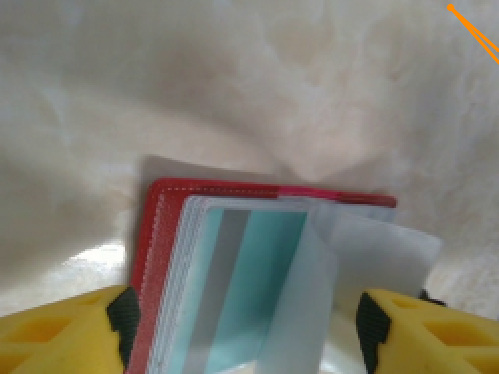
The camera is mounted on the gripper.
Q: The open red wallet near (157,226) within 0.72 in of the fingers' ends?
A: No
